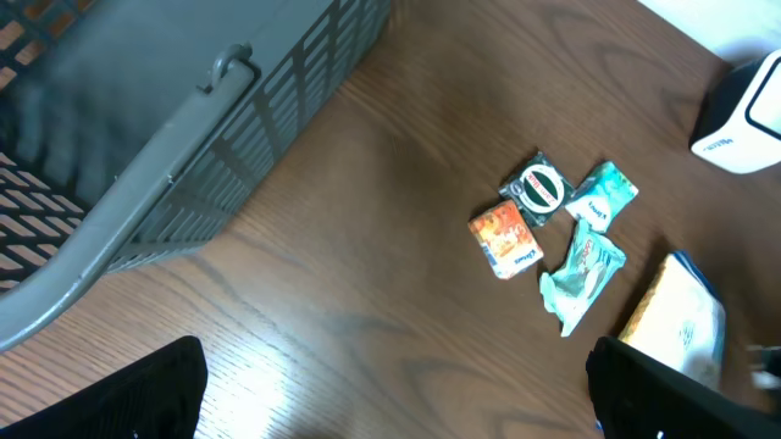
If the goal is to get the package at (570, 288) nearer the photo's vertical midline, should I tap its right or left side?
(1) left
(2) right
2
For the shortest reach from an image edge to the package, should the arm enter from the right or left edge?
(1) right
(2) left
1
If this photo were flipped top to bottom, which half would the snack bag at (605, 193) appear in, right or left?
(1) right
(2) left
1
